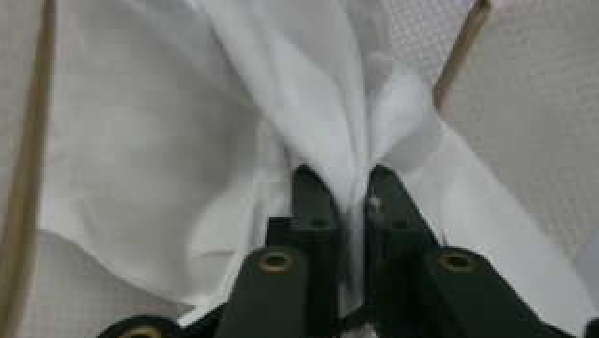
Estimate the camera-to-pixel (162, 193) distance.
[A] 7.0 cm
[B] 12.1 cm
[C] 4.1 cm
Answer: [B]
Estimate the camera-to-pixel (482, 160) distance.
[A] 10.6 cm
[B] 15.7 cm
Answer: [B]
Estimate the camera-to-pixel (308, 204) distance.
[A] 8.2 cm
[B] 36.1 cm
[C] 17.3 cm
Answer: [A]
